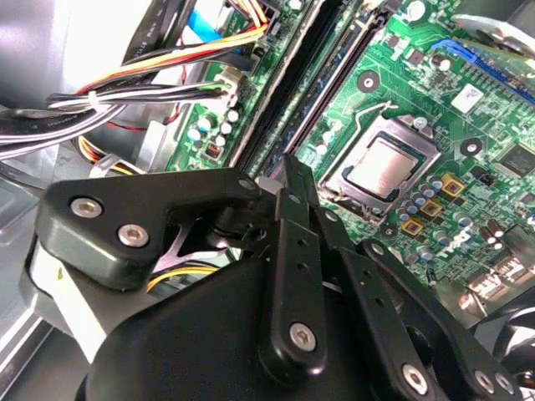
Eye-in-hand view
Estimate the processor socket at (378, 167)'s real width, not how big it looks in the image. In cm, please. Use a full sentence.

The real-world width of the processor socket at (378, 167) is close to 6.6 centimeters.

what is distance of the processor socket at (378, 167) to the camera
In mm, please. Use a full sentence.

In this image, the depth of the processor socket at (378, 167) is roughly 202 millimeters.

